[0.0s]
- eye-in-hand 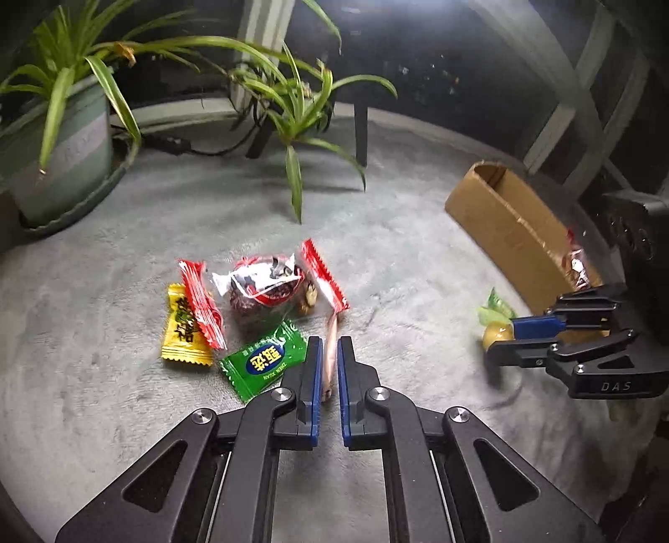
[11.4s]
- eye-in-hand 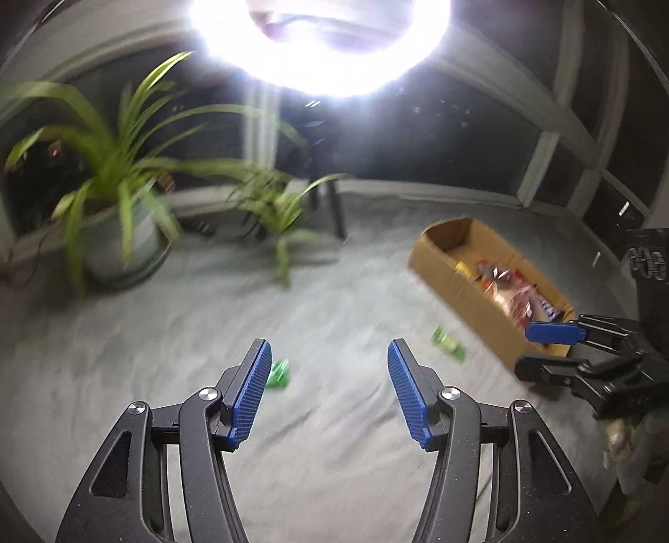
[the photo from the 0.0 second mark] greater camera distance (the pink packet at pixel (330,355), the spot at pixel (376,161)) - the spot at pixel (376,161)
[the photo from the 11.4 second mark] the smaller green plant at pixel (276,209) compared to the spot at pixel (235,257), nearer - the smaller green plant at pixel (276,209)
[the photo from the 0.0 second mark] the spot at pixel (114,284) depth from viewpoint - 12.7 centimeters
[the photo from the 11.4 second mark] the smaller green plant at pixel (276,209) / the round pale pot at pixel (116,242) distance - 20.4 centimeters
